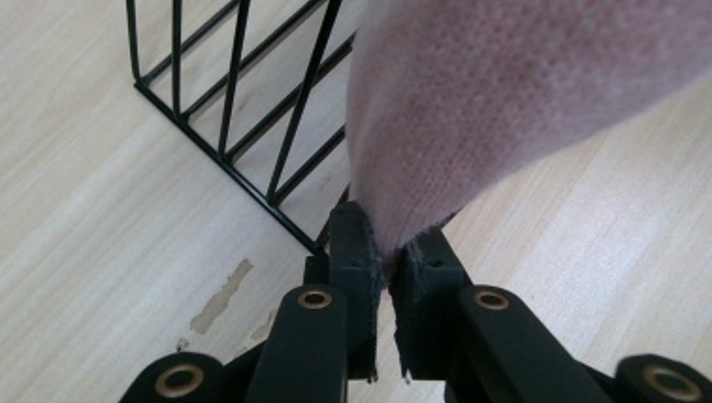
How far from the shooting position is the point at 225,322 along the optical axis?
18.4cm

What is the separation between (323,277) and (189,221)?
127 millimetres

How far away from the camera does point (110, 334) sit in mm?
181

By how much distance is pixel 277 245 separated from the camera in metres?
0.194

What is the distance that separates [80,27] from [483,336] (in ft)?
0.857

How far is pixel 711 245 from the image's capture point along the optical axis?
203mm

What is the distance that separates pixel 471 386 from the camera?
0.070 metres

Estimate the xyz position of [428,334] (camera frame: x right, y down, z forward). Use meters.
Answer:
(0.014, 0.026, 0.081)

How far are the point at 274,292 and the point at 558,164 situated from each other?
6.09 inches

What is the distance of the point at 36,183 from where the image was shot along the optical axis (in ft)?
0.648

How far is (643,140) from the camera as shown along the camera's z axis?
21.5 cm

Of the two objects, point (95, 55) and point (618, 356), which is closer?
point (618, 356)

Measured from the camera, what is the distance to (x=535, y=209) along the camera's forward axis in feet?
0.668

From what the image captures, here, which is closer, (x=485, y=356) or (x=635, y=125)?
(x=485, y=356)

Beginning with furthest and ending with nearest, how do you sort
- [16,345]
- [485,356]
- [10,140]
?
1. [10,140]
2. [16,345]
3. [485,356]

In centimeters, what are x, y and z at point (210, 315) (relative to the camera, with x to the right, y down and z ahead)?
(-6.7, 5.3, 18.5)
